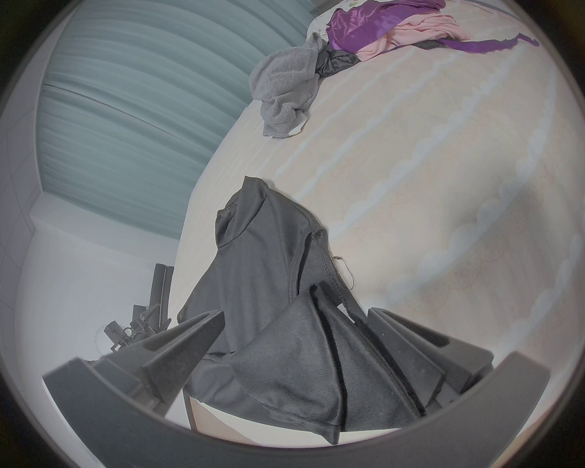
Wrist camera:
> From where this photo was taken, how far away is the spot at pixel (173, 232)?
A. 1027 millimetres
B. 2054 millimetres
B
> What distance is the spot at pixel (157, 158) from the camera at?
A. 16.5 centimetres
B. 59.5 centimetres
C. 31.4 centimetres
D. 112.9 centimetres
D
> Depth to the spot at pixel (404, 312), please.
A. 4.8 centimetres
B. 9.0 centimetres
B
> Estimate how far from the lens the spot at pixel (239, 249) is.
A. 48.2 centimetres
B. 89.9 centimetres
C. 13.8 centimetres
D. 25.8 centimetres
D
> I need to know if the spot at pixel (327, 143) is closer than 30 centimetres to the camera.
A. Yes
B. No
A
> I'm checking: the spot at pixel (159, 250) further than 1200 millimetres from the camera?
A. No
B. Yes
B
